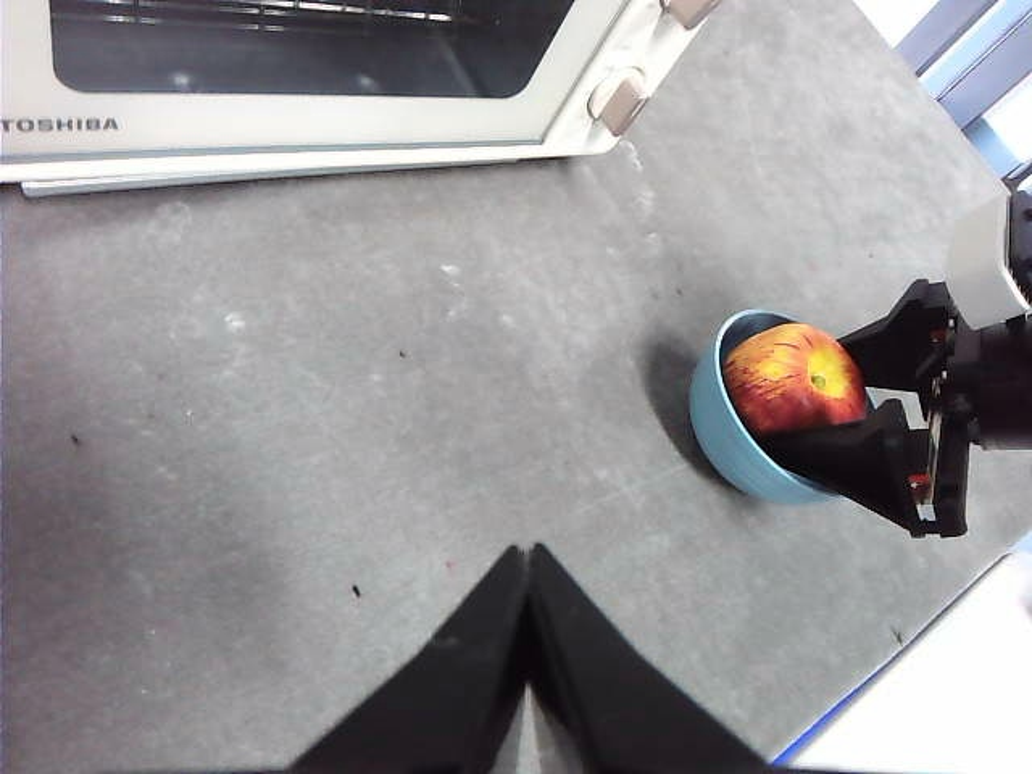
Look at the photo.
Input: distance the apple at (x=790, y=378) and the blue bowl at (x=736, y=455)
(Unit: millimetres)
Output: 50 millimetres.
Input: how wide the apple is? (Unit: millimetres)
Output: 70 millimetres.
